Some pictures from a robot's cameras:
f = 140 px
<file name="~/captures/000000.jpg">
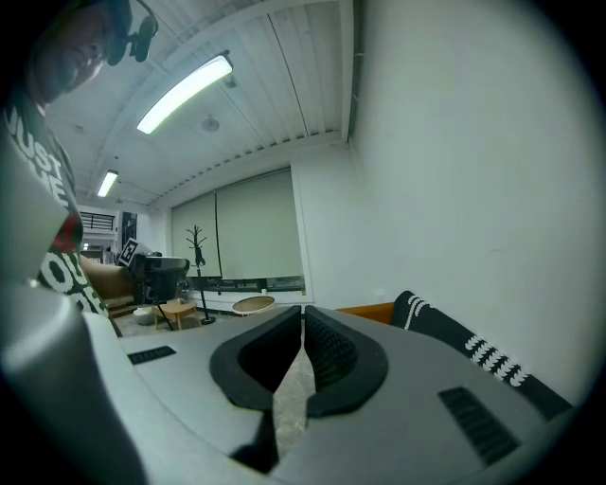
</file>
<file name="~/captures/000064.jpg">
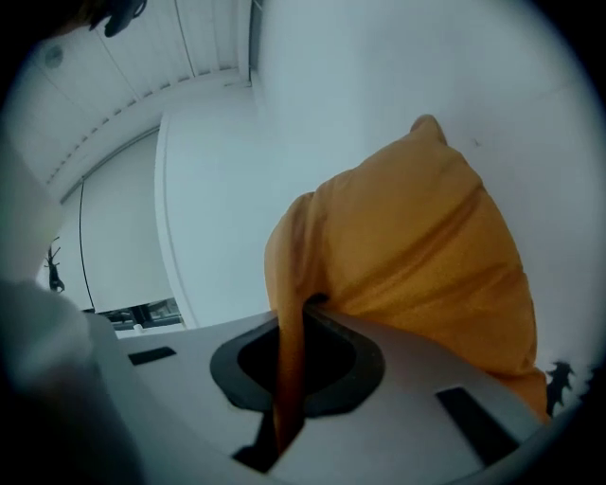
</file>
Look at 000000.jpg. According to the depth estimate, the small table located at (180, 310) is 4.7 ft from the camera.
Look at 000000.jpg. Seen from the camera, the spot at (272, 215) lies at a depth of 7.5 ft.
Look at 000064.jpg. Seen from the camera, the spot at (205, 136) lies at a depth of 3.0 ft.
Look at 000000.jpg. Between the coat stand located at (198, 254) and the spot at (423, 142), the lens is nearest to the spot at (423, 142).
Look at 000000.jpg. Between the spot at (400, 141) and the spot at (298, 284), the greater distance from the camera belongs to the spot at (298, 284).
